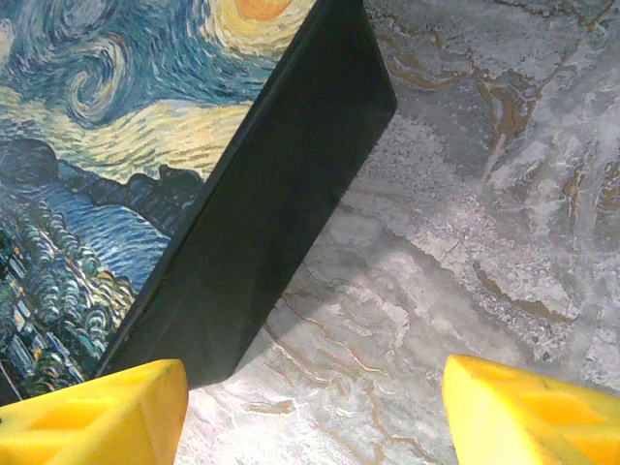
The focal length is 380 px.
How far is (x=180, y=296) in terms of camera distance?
0.117 meters

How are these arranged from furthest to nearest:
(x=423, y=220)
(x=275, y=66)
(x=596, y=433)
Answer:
1. (x=423, y=220)
2. (x=275, y=66)
3. (x=596, y=433)

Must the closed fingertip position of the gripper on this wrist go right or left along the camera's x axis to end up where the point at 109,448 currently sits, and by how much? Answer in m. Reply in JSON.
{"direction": "left", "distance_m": 0.034}

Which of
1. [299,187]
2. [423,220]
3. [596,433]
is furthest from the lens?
[423,220]

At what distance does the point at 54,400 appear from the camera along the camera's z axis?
7.0 cm

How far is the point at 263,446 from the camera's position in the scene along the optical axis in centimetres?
17.6

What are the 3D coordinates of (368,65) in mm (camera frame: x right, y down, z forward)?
(21, -62, 139)

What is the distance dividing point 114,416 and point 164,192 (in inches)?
2.54

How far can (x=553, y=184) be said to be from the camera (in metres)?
0.150

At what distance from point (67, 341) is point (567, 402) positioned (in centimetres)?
13.2

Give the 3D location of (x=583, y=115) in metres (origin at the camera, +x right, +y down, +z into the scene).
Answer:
(0.110, -0.047, 0.151)

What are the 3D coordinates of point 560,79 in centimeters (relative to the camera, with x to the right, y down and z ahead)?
(10.4, -6.4, 15.7)

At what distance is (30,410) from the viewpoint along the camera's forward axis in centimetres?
6.7

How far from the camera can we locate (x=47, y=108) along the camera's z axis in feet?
0.475

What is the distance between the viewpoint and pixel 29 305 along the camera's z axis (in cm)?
12.8

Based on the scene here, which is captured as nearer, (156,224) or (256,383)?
(156,224)

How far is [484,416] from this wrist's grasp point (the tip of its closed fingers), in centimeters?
3.9

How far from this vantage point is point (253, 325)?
0.581 ft

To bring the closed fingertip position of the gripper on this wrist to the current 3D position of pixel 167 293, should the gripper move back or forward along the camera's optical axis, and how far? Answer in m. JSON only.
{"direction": "forward", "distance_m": 0.017}

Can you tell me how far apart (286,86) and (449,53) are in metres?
0.110

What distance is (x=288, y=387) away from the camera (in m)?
0.177

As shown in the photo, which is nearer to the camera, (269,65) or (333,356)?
(269,65)

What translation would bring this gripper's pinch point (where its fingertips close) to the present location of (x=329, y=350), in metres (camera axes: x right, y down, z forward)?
(0.007, 0.018, 0.080)

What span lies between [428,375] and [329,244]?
72 millimetres

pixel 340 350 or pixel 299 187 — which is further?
pixel 340 350

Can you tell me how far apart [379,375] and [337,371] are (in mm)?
19

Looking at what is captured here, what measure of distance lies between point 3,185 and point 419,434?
192 mm
